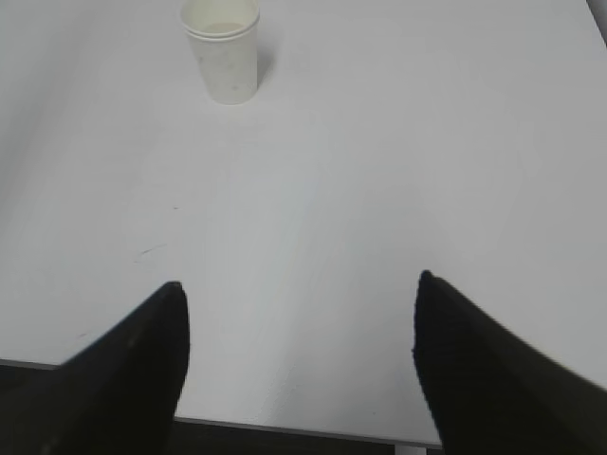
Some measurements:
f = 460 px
**Which object lies further away from the lens, the point at (525, 363) or the point at (201, 160)?**
Probably the point at (201, 160).

**how far away is the point at (448, 292) from the camera in this shot**
About 10.4cm.

**Please tell me the depth of the point at (153, 135) as seen from the camera.**
Roughly 45.0cm from the viewpoint.

**Looking at this photo, what's the depth of the point at (29, 300)?**
Roughly 35.0cm from the viewpoint.

**What's the depth of the point at (412, 118) in this frame?**
About 46.0cm from the camera.

**please estimate depth for the point at (404, 52)**
That's 52.0cm.

